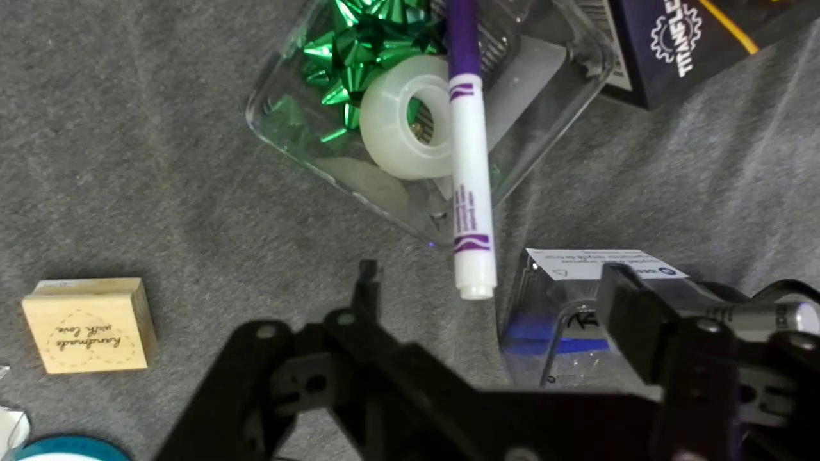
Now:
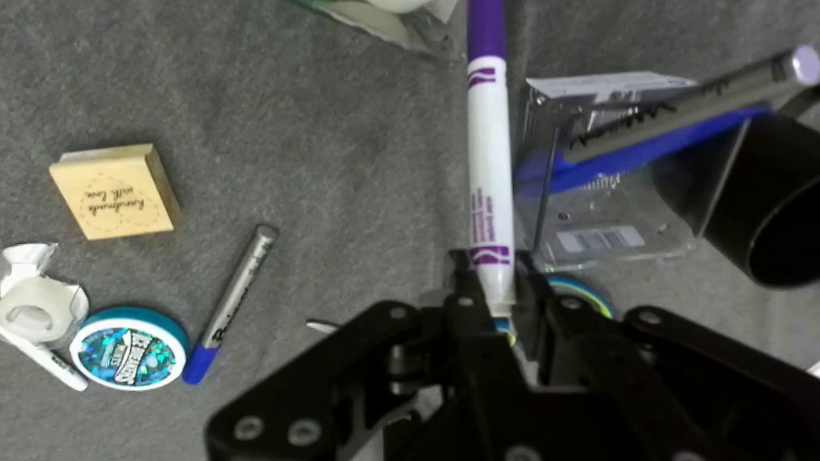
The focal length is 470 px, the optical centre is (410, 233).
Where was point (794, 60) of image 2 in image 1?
[797, 315]
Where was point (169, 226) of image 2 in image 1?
[142, 365]
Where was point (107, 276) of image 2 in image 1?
[59, 403]
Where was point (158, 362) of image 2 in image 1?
out of view
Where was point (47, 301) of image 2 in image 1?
out of view
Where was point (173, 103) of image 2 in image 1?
[171, 240]
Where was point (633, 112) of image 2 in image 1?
hidden
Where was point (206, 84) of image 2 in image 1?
[209, 225]
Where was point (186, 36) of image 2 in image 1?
[197, 181]
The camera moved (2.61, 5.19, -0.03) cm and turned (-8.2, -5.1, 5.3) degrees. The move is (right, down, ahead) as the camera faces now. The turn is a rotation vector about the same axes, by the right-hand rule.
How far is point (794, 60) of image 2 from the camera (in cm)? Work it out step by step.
Same point in image 1: (797, 315)
Lens distortion: small
With the camera's turn undone = (797, 315) rotated by (8.2, 5.1, -5.3) degrees = (872, 210)
Shift in y = 210 - 60 = 150 px
Pixels from centre = 210 - 233 = -23 px
Depth = (focal length * move down - pixels from centre * move ahead) / shift = (470 * 5.19 - (-23) * (-0.03)) / 150 = (2439.3 - 0.69) / 150 = 2438.61 / 150 = 16.3 cm
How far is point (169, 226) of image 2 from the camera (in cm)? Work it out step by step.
Same point in image 1: (142, 365)
Lens distortion: small
With the camera's turn undone = (142, 365) rotated by (8.2, 5.1, -5.3) degrees = (211, 311)
Shift in y = 311 - 226 = 85 px
Pixels from centre = 311 - 233 = 78 px
Depth = (focal length * move down - pixels from centre * move ahead) / shift = (470 * 5.19 - 78 * (-0.03)) / 85 = (2439.3 - (-2.34)) / 85 = 2441.64 / 85 = 28.7 cm
